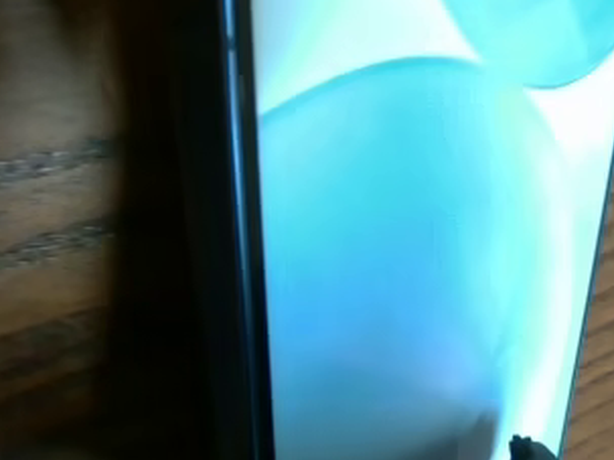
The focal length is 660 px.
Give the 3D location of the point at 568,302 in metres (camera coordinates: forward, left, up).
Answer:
(0.095, -0.039, -0.011)

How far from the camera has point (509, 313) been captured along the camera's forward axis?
8.9cm

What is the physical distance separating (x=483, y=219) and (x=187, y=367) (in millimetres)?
42

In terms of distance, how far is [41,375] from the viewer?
0.253 feet

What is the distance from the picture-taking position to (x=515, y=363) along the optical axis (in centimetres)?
9.3

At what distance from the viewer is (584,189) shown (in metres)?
0.09

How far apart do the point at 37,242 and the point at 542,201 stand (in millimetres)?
61

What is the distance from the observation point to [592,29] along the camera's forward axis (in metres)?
0.08

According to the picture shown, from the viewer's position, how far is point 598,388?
13.7 cm

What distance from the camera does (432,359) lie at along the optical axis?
84 mm

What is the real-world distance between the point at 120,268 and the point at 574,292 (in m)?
0.06

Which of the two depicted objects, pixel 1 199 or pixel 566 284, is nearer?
pixel 1 199

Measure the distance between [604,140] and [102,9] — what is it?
0.07m

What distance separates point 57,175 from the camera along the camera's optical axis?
0.07 meters

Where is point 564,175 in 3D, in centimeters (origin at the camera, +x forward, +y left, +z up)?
(8.5, -3.4, 0.7)

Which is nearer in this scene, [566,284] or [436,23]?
[436,23]

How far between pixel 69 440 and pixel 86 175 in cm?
3.3

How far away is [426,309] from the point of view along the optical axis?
8.0 centimetres

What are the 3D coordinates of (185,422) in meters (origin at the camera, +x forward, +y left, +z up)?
(0.088, 0.016, -0.026)

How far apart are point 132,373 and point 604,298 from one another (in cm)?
9.2
